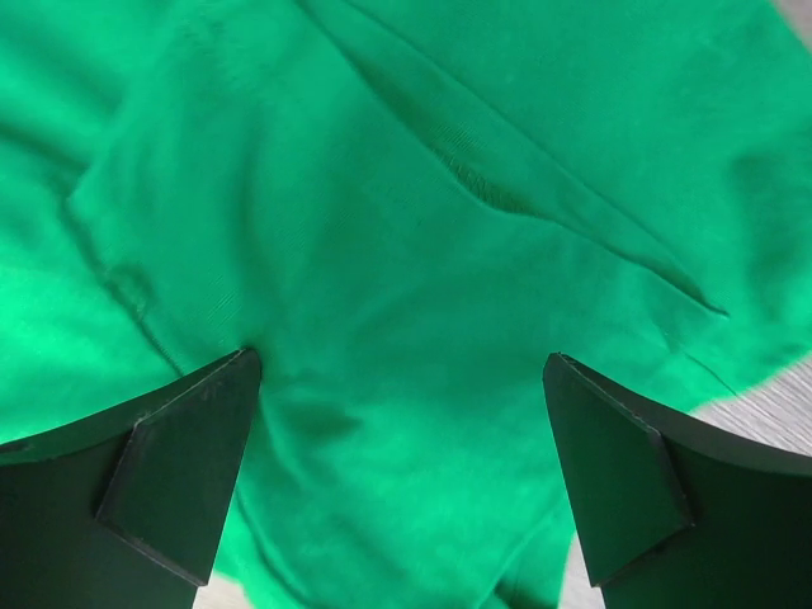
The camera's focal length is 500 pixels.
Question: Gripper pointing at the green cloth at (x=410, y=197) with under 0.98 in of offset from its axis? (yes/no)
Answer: no

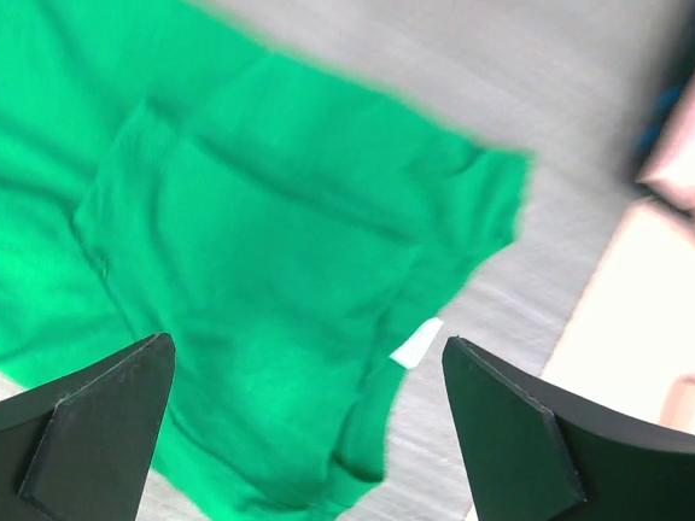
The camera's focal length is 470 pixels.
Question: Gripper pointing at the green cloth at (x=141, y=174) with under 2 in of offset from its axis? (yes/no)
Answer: no

